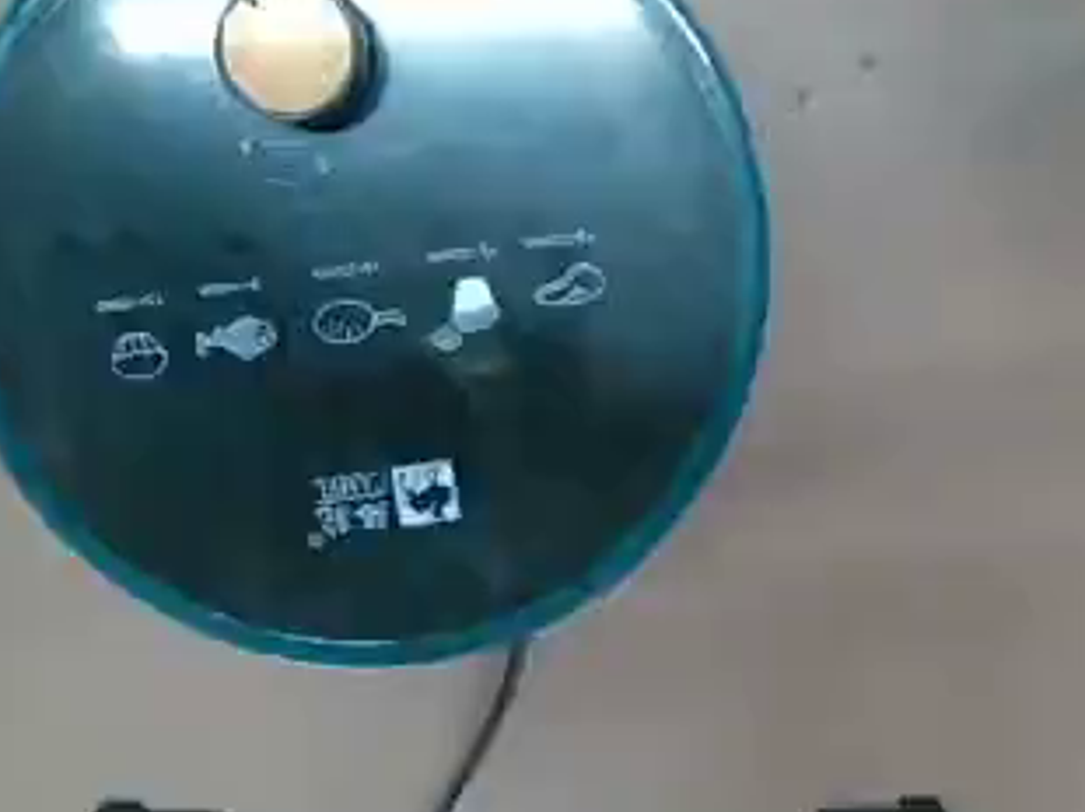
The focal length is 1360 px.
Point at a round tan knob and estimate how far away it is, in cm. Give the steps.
Location: (295, 40)
Opposite edges: (224, 14), (359, 81)
Size in the image = sqrt((359 - 224)^2 + (81 - 14)^2) = 151 px
Real size: about 3.4 cm
Depth = focal length * real size / size in the image = 1360 * 3.4 / 151 = 30.6 cm
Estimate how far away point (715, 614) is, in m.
0.625
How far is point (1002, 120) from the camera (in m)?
0.587
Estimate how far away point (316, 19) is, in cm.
31.0
